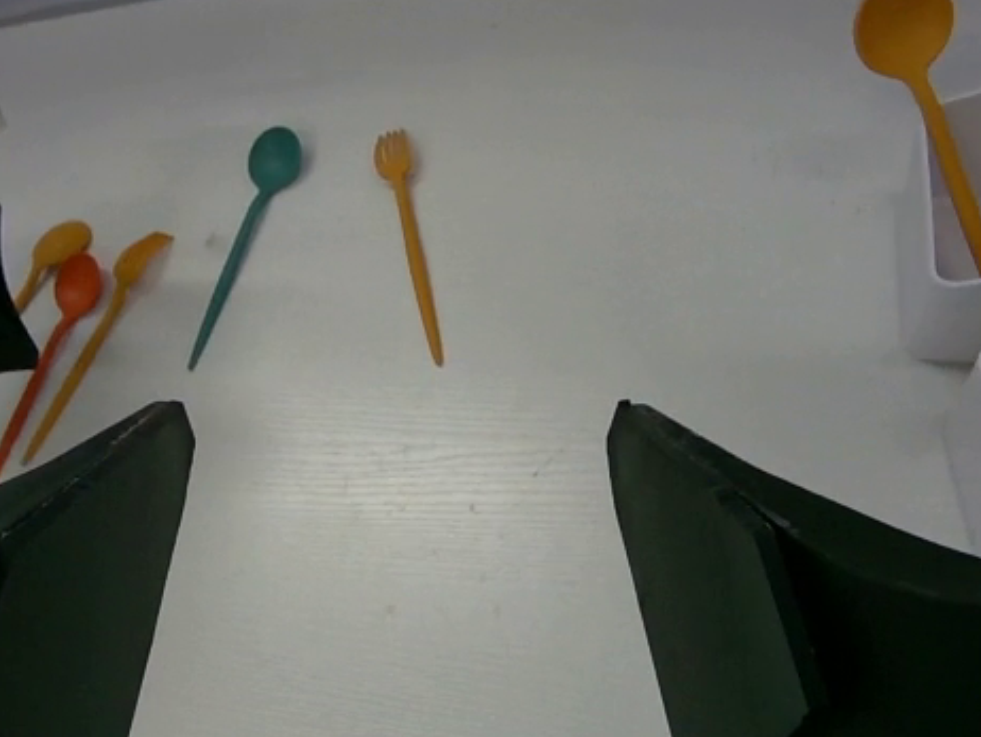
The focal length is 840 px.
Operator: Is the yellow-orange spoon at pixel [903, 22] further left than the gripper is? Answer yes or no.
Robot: no
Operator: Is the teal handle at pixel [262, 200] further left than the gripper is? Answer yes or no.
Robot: yes
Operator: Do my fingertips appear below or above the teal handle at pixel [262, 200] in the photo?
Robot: below
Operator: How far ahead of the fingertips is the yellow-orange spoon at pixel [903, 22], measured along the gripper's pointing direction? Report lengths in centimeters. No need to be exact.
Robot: 24 centimeters
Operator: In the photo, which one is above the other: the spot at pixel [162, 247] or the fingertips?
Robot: the spot at pixel [162, 247]
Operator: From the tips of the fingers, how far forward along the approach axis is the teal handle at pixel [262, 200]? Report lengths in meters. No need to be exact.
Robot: 0.34 meters
